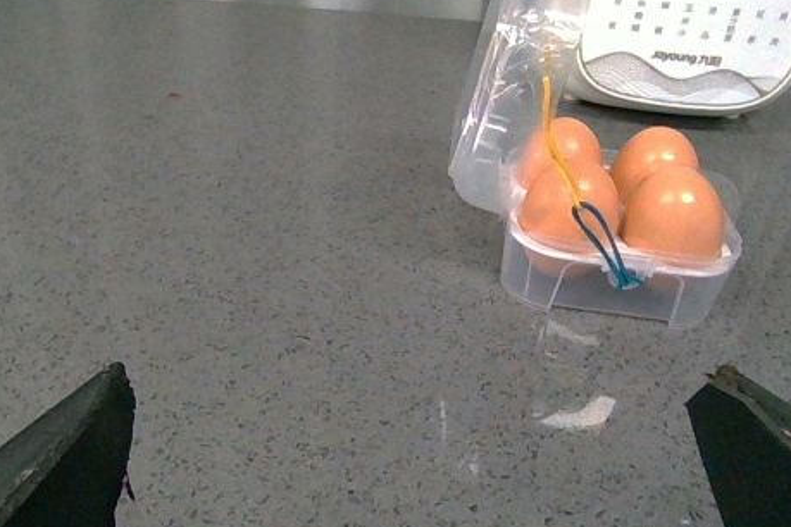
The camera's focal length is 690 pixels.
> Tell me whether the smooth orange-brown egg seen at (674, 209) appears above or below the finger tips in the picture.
above
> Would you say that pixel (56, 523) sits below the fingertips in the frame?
yes
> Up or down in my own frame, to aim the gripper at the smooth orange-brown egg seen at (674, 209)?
down
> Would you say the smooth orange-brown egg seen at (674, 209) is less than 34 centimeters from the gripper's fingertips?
yes
